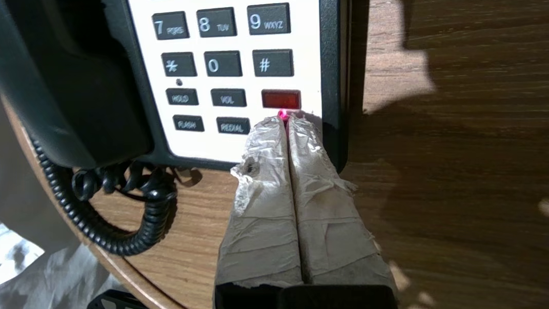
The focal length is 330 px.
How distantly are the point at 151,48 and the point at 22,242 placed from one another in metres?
0.501

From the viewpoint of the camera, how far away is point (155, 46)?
12.4cm

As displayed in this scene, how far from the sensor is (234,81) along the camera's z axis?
121 mm

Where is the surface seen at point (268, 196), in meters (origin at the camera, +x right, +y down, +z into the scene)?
(-0.002, 0.011, 0.086)

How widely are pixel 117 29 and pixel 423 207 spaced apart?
0.152m

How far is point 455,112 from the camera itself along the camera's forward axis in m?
0.134

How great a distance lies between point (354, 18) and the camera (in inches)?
5.14

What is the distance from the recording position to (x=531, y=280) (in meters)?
0.148

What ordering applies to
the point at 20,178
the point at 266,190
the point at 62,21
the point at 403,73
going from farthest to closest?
the point at 20,178 → the point at 403,73 → the point at 62,21 → the point at 266,190

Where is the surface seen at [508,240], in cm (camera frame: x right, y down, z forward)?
(9.9, 3.7, 14.5)

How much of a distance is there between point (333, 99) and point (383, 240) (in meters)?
0.088

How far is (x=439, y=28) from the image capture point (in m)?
0.123

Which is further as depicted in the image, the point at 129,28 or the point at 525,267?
the point at 525,267

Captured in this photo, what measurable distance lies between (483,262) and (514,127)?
0.210 feet

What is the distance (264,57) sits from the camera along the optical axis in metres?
0.112

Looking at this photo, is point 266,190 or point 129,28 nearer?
point 266,190

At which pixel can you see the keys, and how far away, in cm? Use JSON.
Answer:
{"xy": [224, 58], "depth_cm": 11.7}

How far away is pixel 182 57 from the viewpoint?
4.81 inches
